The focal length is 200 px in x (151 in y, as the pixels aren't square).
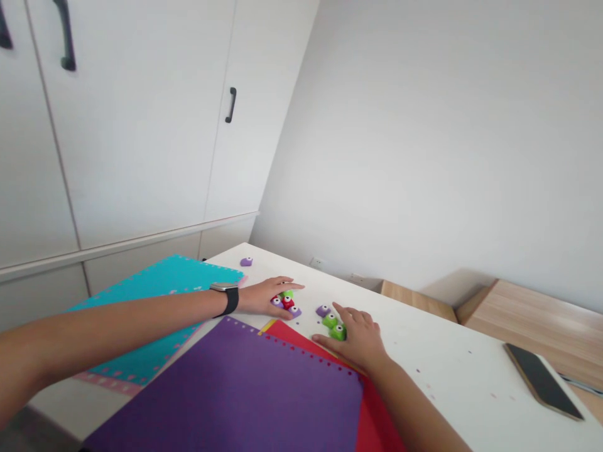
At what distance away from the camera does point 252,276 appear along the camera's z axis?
1.898 feet

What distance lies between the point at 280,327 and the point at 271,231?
866mm

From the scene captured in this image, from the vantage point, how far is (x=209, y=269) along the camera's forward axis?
561 mm

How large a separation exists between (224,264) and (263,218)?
24.71 inches

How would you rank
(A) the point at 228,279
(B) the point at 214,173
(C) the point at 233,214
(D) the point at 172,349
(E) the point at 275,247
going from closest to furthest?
(D) the point at 172,349
(A) the point at 228,279
(B) the point at 214,173
(C) the point at 233,214
(E) the point at 275,247

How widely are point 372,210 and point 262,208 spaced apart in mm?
699

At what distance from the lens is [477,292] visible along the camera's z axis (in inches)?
38.64

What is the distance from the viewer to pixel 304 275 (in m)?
0.62

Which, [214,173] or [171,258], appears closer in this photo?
[171,258]

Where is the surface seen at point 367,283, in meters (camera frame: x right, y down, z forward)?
(0.409, 0.463, 1.168)

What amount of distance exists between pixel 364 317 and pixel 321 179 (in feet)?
2.77

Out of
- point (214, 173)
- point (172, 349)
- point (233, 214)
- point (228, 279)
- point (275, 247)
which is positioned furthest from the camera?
point (275, 247)

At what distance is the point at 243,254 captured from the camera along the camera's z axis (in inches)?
26.86

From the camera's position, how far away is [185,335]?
1.254 ft

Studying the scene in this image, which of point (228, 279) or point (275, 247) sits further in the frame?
point (275, 247)

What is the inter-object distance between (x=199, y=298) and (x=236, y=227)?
0.80 metres

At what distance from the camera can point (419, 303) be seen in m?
1.02

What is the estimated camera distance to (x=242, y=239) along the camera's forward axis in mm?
1240

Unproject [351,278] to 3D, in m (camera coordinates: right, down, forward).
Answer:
(0.341, 0.466, 1.290)

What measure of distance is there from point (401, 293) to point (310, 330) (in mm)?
886

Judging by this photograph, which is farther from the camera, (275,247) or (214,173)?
(275,247)

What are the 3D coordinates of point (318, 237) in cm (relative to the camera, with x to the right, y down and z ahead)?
(11.1, 9.8, 125.9)

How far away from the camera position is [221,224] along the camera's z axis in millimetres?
980
